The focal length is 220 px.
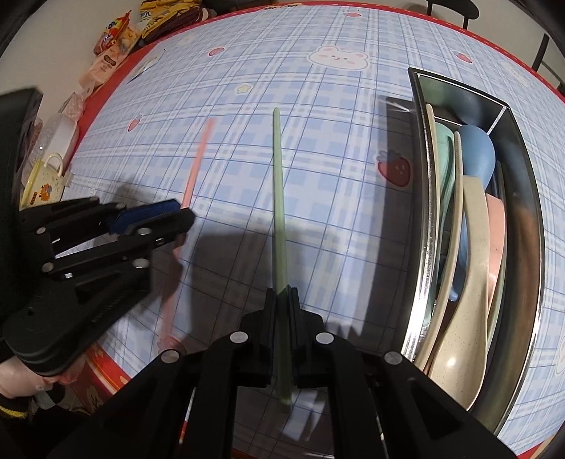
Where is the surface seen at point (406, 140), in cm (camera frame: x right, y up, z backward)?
(9.3, 6.8, -14.0)

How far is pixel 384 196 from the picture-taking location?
133 mm

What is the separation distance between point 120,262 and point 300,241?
103 mm

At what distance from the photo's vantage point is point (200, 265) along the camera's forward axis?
15.0 cm

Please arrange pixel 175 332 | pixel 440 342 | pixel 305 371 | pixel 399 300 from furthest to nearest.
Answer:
1. pixel 175 332
2. pixel 399 300
3. pixel 440 342
4. pixel 305 371

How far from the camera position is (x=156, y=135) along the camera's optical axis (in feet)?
0.69

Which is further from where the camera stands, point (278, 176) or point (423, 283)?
point (278, 176)

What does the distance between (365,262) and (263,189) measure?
8.3cm

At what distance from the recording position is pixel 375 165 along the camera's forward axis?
14.0 cm

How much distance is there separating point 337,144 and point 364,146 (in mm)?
20

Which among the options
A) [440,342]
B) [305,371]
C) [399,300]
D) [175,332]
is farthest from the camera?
[175,332]

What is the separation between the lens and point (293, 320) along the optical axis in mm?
93

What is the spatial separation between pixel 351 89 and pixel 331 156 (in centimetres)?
8.0

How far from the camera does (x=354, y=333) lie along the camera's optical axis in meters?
0.12

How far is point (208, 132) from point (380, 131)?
5.89 inches

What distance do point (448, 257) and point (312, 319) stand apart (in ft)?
0.26

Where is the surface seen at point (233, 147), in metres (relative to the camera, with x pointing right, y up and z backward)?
(-0.040, 0.068, -0.173)

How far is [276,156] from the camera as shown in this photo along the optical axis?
0.16 m

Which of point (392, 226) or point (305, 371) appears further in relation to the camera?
point (392, 226)

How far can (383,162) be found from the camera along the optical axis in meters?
0.14

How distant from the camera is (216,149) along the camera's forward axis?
17.8cm

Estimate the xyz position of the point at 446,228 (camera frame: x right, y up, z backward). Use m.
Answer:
(0.101, 0.001, -0.111)

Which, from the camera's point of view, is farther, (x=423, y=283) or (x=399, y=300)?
(x=399, y=300)
